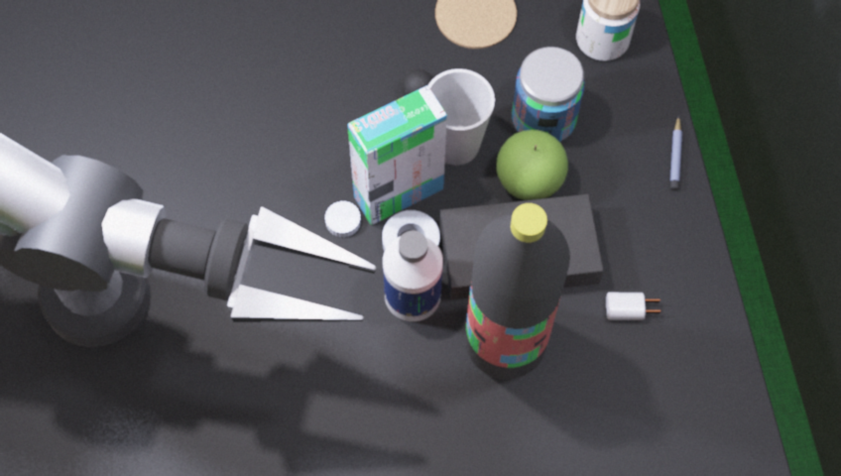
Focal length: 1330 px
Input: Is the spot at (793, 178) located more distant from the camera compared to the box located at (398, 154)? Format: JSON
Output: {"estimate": true}
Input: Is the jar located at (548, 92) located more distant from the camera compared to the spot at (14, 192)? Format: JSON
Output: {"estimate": true}
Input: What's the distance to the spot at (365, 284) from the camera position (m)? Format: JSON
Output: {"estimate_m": 1.46}
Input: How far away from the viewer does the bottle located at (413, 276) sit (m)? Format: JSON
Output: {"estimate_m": 1.35}
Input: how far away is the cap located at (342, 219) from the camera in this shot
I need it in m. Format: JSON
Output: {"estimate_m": 1.48}
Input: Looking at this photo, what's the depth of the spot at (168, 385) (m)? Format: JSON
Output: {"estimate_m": 1.41}
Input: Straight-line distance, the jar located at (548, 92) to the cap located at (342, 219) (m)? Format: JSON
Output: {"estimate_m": 0.27}
